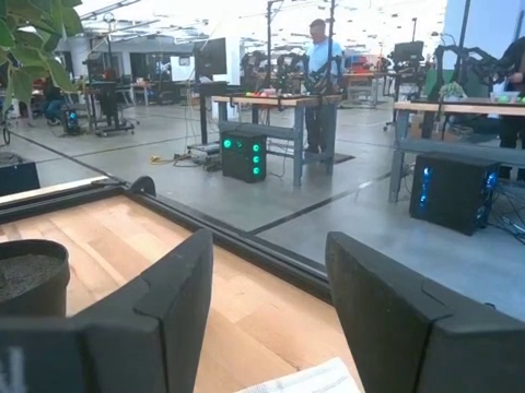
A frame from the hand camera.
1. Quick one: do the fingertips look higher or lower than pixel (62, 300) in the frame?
higher
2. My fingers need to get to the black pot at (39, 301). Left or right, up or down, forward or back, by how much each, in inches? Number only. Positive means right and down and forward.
[-7.0, 5.2, 5.9]
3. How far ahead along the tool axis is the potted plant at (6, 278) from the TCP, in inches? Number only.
7.1
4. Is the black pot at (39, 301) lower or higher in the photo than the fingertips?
lower
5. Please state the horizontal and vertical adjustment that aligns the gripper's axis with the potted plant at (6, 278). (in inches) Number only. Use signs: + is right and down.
[-8.9, 5.2]
